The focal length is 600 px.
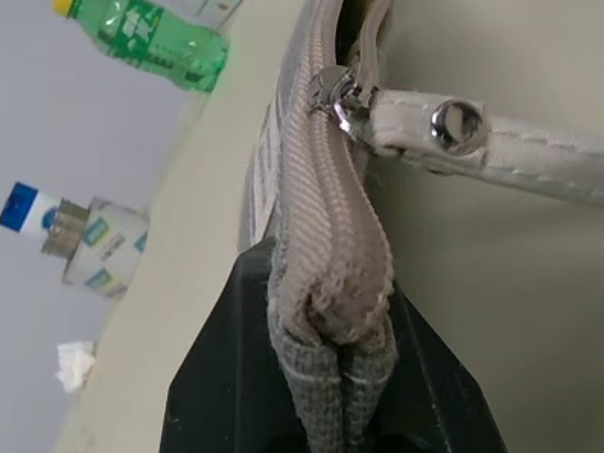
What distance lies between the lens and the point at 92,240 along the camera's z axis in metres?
0.53

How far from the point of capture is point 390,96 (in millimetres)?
72

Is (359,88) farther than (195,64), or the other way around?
(195,64)

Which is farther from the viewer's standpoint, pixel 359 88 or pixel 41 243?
pixel 41 243

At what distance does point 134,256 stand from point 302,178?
1.624 ft

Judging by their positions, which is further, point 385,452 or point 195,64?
point 195,64

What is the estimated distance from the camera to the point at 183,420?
2.37 inches

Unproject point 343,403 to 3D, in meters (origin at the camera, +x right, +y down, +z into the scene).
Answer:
(0.004, 0.018, 0.062)

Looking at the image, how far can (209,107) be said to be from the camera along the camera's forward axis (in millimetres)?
510

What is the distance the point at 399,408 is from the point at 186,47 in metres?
0.48

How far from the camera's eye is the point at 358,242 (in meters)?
0.06

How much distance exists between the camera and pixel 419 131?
69mm

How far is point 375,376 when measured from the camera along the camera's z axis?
0.06 metres

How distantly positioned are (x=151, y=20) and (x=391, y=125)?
18.27 inches

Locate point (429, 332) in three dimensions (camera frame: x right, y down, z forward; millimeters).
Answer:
(15, 12, 71)

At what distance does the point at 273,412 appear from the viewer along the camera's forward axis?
0.06m

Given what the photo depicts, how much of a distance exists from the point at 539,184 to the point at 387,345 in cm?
2.6

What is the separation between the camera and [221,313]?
0.07 m

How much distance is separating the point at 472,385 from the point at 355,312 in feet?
0.06

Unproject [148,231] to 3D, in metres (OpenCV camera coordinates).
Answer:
(-0.144, 0.005, 0.553)
